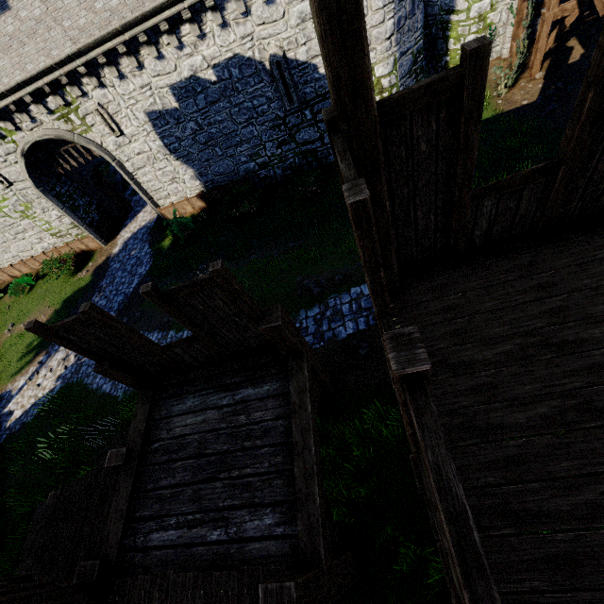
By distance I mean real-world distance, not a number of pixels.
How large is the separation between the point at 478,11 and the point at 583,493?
2202 cm

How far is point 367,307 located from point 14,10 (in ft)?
53.7

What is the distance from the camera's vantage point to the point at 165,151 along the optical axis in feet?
51.8

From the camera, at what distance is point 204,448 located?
15.6 feet

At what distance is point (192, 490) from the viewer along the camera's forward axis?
4.47 meters

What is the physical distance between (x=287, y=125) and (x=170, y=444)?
15.3m

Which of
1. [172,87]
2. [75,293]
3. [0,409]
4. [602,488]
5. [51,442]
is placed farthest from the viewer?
[75,293]

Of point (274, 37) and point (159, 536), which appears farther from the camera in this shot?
point (274, 37)

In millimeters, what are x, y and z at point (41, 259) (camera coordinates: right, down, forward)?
(-17902, -2946, 20719)

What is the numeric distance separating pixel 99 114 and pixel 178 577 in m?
17.8

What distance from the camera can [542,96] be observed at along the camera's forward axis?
1413cm

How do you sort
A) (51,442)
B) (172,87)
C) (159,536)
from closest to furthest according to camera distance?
1. (159,536)
2. (51,442)
3. (172,87)

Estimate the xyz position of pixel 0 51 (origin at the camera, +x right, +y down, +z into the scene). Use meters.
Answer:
(-11.72, -9.74, 11.74)

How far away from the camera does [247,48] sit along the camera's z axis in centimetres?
1270

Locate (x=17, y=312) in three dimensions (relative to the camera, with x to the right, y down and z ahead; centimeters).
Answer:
(-1808, 69, 1919)

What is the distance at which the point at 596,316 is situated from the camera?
2902 mm

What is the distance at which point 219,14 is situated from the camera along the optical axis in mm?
11695

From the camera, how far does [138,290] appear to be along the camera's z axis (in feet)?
53.3

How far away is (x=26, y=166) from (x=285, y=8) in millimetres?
14829

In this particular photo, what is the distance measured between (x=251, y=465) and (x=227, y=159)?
16037 millimetres

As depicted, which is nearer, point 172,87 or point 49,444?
point 49,444

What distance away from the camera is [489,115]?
579 inches

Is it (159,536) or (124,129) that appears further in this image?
(124,129)
